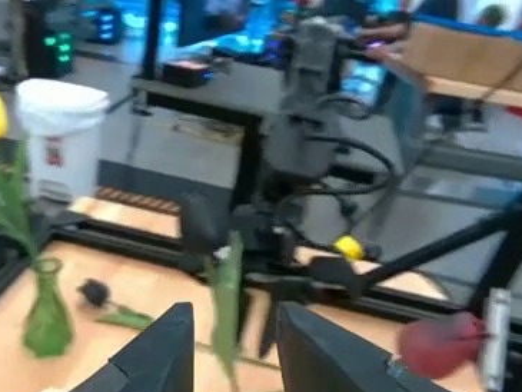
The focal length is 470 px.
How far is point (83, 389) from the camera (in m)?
0.066
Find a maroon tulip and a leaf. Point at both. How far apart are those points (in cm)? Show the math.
Maroon tulip: at (439, 344), depth ≈ 24.5 cm
Leaf: at (115, 319), depth ≈ 67.7 cm
Offset in the image plane ≈ 25.1 cm
Depth offset = 67.7 - 24.5 = 43.2 cm
Straight-line distance = √(offset in the image plane² + depth offset²) = √(25.1² + 43.2²) = 50.0 cm
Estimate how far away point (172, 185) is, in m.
3.065
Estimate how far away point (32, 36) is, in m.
2.867
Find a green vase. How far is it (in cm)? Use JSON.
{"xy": [49, 329], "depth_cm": 59.3}
